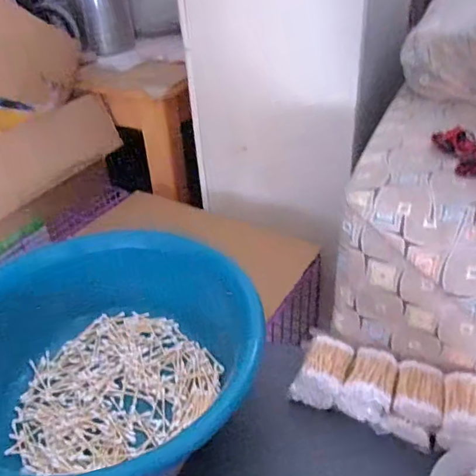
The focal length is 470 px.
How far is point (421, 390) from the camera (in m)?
0.588
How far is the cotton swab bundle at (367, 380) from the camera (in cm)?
62.8
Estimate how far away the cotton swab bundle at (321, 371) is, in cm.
64.9
